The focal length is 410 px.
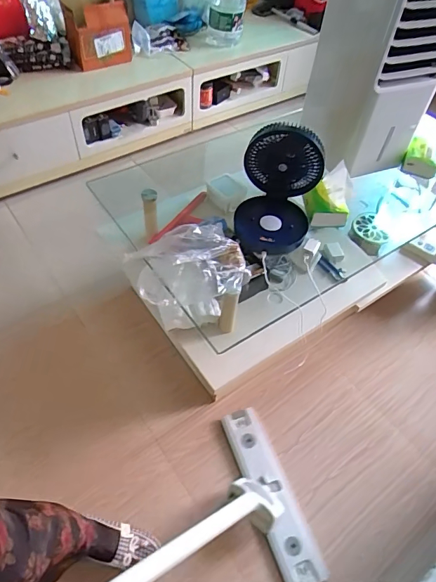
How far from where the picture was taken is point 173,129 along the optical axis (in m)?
2.180

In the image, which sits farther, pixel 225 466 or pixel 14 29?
pixel 14 29

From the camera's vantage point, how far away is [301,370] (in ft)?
4.406

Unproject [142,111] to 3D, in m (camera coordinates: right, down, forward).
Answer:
(-0.370, -0.876, 1.999)

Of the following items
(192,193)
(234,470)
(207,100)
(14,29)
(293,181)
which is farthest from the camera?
(207,100)

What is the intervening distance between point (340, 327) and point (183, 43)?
67.46 inches

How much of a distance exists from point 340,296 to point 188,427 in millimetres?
591

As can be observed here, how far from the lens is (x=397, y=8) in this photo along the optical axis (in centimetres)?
94.7

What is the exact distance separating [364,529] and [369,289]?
2.157 feet

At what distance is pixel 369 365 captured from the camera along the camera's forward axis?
139.6cm

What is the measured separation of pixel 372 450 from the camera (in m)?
1.218

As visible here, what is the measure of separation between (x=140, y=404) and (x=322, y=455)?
0.571m

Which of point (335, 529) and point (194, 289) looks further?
point (335, 529)

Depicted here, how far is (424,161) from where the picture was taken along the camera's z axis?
130.4 centimetres

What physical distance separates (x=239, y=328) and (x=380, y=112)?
29.18 inches

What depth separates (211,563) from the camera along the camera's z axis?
3.283 ft

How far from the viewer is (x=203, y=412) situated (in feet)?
4.045

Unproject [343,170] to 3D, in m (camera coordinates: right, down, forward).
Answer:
(0.343, -0.329, 1.122)

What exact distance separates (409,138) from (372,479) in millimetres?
1039

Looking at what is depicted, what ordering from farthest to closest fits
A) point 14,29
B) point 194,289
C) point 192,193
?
1. point 14,29
2. point 192,193
3. point 194,289

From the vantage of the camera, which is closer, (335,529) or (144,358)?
(335,529)

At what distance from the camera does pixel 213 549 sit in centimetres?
101.4

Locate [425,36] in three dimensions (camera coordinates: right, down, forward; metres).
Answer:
(0.538, -0.660, 1.063)
